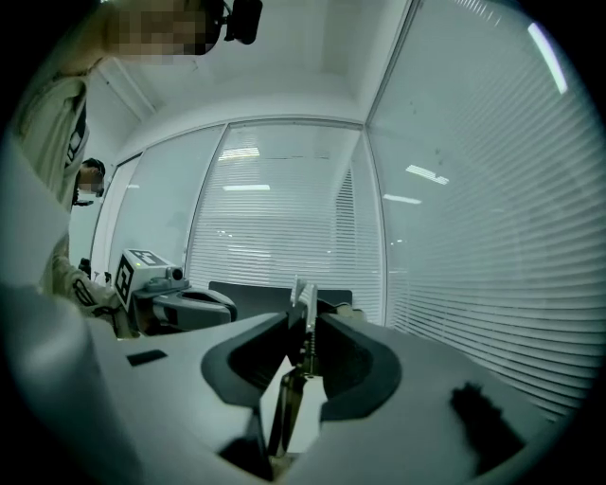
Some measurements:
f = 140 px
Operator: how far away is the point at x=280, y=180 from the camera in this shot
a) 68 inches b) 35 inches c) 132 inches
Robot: b
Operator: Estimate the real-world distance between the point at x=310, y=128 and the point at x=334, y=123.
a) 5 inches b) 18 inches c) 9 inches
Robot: c
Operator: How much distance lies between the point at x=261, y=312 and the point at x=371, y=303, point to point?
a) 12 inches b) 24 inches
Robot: b
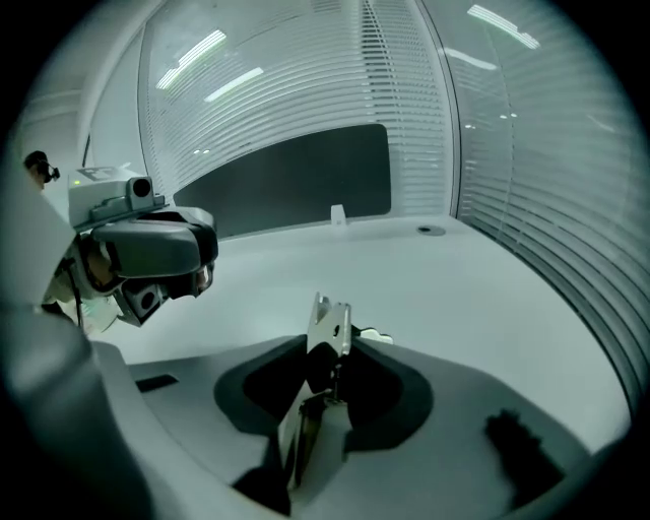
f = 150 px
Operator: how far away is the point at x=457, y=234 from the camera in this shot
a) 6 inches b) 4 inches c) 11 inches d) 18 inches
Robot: c
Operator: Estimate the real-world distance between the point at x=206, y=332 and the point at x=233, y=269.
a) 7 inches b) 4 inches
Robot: a
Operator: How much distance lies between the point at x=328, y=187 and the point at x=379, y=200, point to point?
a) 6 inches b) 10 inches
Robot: a
